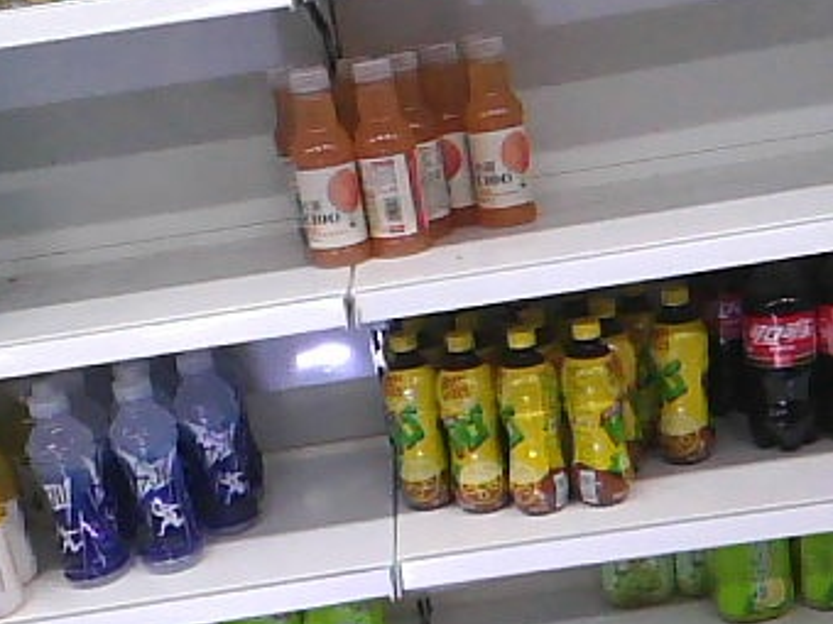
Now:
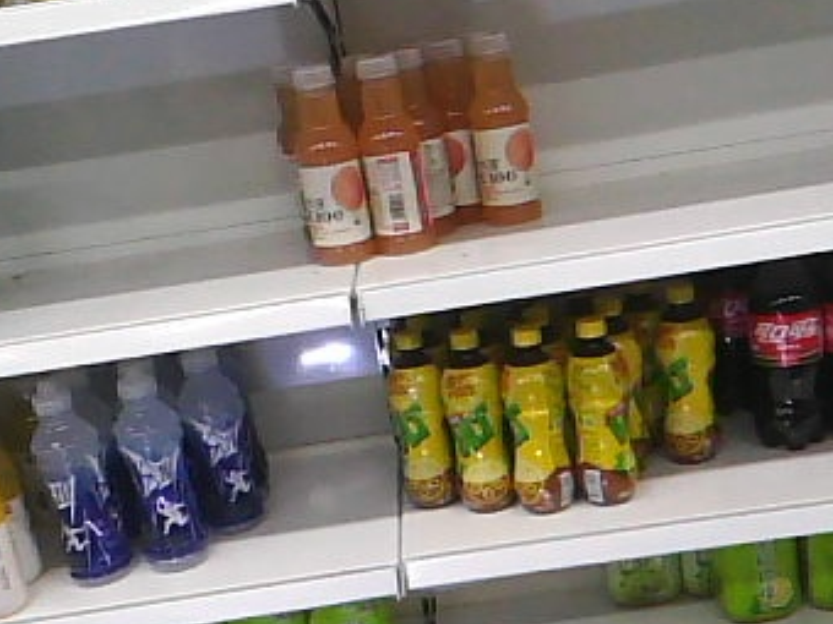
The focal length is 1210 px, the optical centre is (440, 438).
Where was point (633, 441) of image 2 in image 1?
[627, 442]
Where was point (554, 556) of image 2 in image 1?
[550, 557]
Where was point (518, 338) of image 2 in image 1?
[513, 340]
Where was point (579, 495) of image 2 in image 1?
[574, 496]
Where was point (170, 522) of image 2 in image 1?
[165, 523]
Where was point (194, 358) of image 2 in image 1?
[190, 360]
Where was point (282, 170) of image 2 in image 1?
[279, 172]
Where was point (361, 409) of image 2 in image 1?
[356, 411]
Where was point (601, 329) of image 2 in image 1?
[596, 330]
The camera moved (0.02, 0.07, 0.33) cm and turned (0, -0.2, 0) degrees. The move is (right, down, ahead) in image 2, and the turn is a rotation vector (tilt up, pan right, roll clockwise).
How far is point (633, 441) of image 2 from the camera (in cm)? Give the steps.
Same point in image 1: (627, 442)
Lens distortion: small
With the camera's turn undone = (627, 442) rotated by (0, 0.2, 0) degrees = (631, 442)
Shift in x = 631 - 633 = -2 px, too small to triangulate
Depth ≈ 130.4 cm
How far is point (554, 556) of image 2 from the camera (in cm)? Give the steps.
Same point in image 1: (550, 557)
Lens distortion: small
With the camera's turn undone = (550, 557) rotated by (0, 0.2, 0) degrees = (554, 557)
Shift in y = 557 - 556 = 1 px, too small to triangulate
Depth ≈ 125.6 cm
